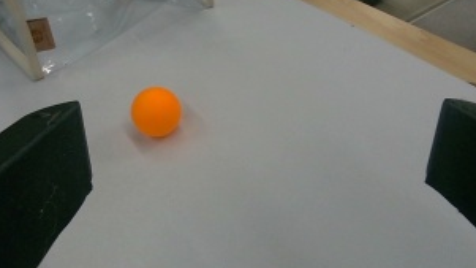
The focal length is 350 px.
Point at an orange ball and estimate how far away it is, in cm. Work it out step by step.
Position in the image: (155, 105)
Endpoints: (138, 94), (173, 129)
Size in the image = sqrt((173 - 138)^2 + (129 - 94)^2) = 49 px
True size: about 3.9 cm
Distance from the camera = focal length * true size / size in the image = 350 * 3.9 / 49 = 27.9 cm
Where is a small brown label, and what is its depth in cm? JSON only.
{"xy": [40, 26], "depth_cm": 31.2}
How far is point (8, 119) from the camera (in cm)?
29.8
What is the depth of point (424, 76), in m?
0.35
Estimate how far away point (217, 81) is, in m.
0.34
